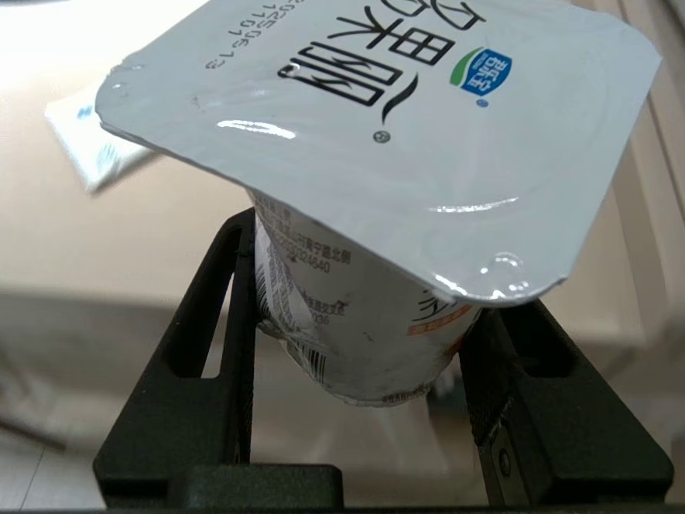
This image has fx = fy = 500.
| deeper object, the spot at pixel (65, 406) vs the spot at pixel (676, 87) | spot at pixel (65, 406) |
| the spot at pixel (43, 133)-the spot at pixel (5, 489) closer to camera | spot at pixel (43, 133) |
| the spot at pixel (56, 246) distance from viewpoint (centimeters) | 30 |
